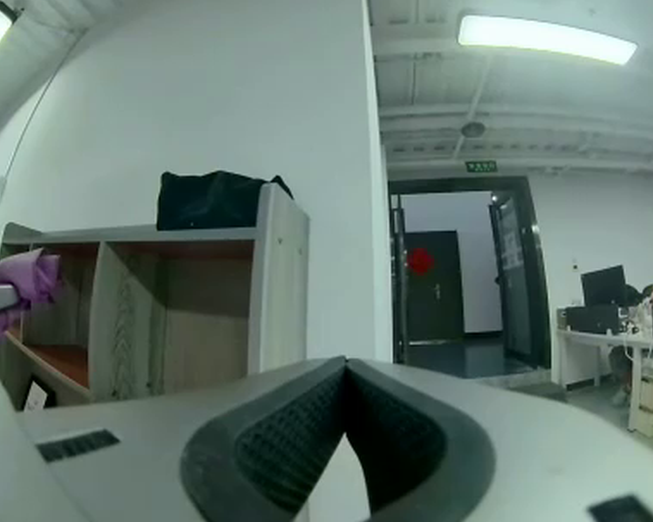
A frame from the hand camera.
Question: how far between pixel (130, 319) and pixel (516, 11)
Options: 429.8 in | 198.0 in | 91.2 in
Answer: 91.2 in

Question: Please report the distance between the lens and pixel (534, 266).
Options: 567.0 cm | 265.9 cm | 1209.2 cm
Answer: 265.9 cm

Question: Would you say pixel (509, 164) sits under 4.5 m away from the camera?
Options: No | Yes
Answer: Yes

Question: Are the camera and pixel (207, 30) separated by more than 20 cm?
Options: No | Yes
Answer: Yes

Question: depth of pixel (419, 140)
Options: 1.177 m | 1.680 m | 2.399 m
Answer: 2.399 m

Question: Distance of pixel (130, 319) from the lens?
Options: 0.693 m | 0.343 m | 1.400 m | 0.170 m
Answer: 0.343 m

